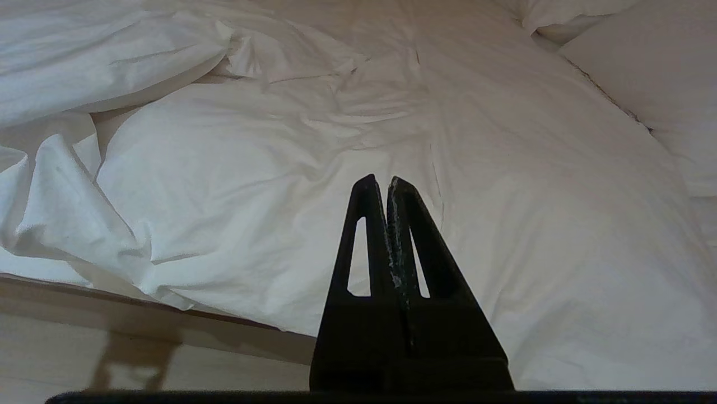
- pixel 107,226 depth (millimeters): 403
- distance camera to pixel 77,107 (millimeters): 409
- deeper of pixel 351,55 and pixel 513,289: pixel 351,55
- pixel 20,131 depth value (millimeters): 367
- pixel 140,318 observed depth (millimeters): 716
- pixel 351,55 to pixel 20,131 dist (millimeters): 611
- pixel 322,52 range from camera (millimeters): 786
